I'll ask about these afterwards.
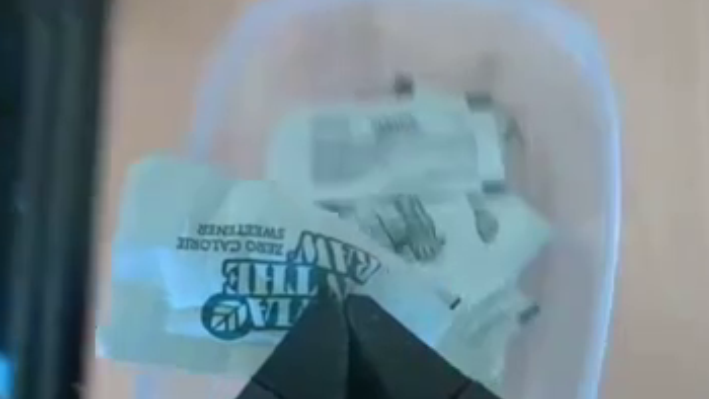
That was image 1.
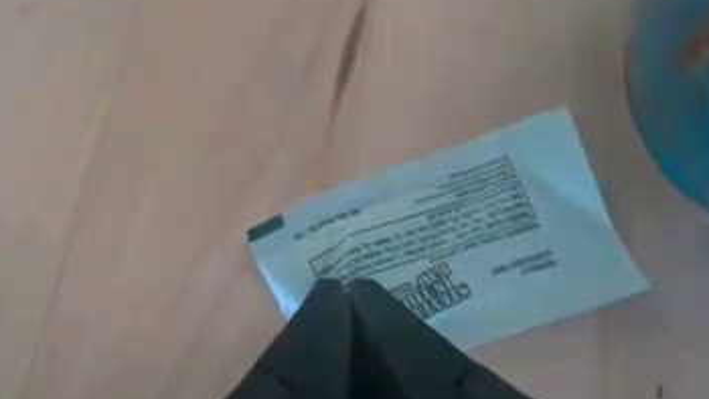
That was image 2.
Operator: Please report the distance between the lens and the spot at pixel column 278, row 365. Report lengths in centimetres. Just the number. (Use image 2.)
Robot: 7.5
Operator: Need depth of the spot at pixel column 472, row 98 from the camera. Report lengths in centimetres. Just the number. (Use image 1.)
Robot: 18.9
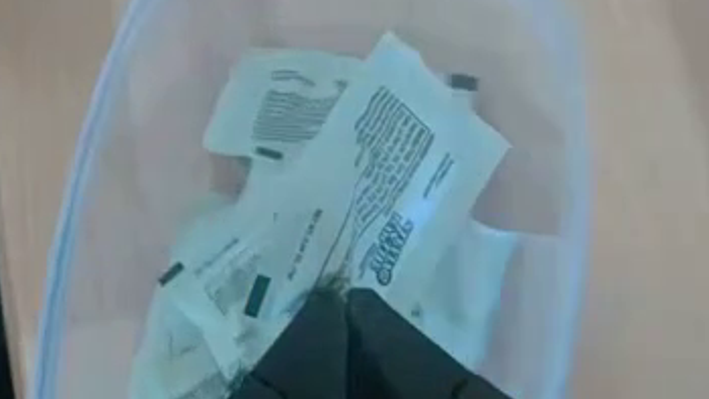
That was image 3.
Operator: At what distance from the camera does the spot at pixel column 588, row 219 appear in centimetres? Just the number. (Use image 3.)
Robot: 16.7
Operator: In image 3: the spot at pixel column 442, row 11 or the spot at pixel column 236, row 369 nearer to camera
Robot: spot at pixel column 236, row 369
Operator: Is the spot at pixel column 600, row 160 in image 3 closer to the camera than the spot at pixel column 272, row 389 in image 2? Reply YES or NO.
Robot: NO.
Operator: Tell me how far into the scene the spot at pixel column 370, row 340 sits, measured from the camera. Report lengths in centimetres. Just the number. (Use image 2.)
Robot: 8.6
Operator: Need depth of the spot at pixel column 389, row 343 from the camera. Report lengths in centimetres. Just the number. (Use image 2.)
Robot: 8.4
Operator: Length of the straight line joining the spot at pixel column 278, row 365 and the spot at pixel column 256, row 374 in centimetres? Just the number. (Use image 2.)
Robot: 0.3
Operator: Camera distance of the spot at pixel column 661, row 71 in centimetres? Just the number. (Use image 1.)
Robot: 18.2
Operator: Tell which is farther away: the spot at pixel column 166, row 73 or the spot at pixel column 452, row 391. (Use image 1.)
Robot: spot at pixel column 166, row 73
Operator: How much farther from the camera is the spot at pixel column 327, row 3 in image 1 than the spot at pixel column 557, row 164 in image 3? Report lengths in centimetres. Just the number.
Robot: 3.6
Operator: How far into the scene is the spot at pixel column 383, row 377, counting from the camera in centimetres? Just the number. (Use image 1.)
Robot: 7.5
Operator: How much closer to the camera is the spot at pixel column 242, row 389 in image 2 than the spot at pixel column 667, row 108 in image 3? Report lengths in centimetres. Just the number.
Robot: 10.0
